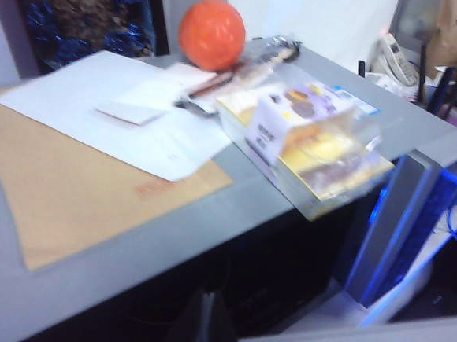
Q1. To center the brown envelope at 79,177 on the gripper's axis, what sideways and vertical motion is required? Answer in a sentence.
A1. To line the gripper up with the brown envelope at 79,177 in its own frame, it should move 0.114 meters left and 0.065 meters down.

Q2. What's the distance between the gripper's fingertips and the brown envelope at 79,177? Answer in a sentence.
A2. The gap from the gripper tips to the brown envelope at 79,177 is around 0.207 meters.

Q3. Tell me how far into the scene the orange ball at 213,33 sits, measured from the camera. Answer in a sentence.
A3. Looking through the camera, the orange ball at 213,33 is about 0.386 meters away.

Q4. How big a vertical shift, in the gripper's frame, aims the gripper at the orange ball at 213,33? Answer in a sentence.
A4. To line the gripper up with the orange ball at 213,33 in its own frame, it must move 0.006 meters up.

